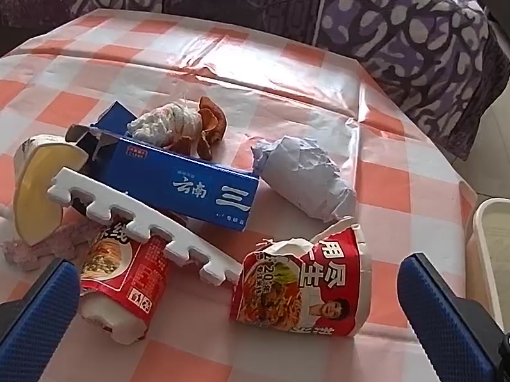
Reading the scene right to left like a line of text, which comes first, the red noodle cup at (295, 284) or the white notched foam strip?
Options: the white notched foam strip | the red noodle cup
the red noodle cup
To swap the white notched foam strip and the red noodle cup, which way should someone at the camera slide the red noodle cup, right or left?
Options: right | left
left
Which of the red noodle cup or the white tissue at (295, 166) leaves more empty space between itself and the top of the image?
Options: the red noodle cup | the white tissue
the red noodle cup
